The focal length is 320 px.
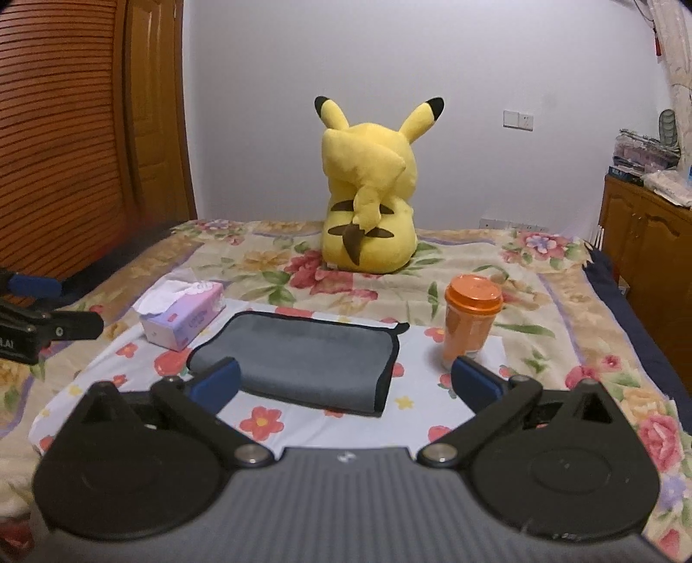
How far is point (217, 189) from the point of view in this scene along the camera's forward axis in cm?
189.6

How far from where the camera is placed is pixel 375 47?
1316 mm

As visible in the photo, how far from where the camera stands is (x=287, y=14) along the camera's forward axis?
4.199 ft

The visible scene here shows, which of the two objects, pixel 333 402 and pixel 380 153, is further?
pixel 380 153

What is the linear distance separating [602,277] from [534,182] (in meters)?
0.96

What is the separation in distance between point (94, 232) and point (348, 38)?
4.867 ft

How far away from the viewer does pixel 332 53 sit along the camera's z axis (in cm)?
137.1

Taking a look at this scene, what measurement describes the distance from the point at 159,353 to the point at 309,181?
146.1 centimetres

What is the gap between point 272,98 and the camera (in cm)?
154.9

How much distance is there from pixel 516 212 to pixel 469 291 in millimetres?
1451

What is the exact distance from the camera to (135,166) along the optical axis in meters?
0.85

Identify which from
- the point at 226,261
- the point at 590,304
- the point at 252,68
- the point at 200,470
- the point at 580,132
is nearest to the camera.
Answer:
the point at 200,470

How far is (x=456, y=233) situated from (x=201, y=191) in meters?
1.70

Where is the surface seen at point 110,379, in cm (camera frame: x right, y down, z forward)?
(-39.3, 15.7, 40.3)

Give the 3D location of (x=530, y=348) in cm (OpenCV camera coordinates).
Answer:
(32.5, 11.4, 49.8)

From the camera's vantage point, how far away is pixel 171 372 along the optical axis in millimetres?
437

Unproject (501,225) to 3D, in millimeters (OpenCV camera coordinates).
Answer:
(852, -325, 1617)

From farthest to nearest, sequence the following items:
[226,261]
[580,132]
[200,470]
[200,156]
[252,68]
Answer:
[200,156] > [252,68] > [580,132] > [226,261] > [200,470]

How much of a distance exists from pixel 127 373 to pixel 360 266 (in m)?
0.55

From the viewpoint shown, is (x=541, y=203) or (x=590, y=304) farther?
(x=541, y=203)

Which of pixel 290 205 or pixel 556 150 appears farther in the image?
pixel 290 205

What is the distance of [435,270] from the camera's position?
773 millimetres

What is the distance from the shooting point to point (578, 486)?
0.04 meters
